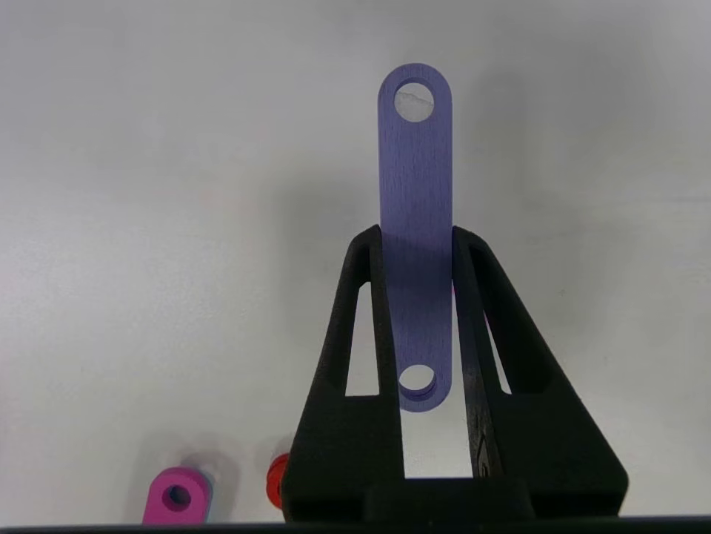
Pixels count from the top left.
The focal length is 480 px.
How far away does the point at (416,444) sit from the point where this was shot (mm)? Tell me briefly.
The point at (416,444) appears at a camera distance of 168 millimetres.
Please report the distance between the lens and the point at (511,27). Report lengths in mm. Tell me briefly.
Relative to the camera, the point at (511,27) sits at a depth of 148 millimetres.
So how far away from us is the point at (112,35) in this picture (mm)? Tell me briefly.
From where the picture was taken, the point at (112,35) is about 156 millimetres away.
How much distance separates the camera from the point at (340,26) (mm)? Tell me briefly.
Seen from the camera, the point at (340,26) lies at a depth of 151 millimetres.
Say the depth of the point at (544,483). Report lengths in mm. Tell me briefly.
The point at (544,483) has a depth from the camera of 64 millimetres.
